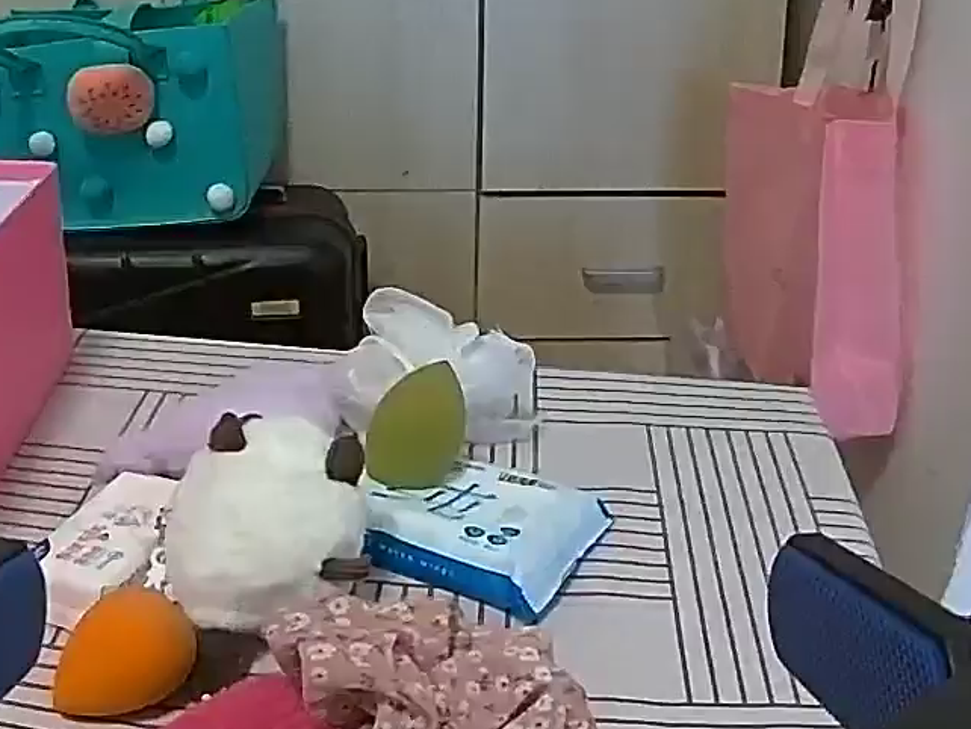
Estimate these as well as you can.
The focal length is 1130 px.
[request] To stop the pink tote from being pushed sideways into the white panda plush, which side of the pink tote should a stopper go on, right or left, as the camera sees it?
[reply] left
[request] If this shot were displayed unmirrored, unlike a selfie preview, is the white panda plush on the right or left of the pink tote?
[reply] left
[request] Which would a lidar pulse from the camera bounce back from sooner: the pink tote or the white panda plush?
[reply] the white panda plush
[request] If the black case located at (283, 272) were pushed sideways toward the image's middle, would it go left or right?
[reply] right
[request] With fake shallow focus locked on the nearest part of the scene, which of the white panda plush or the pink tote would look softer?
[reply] the pink tote
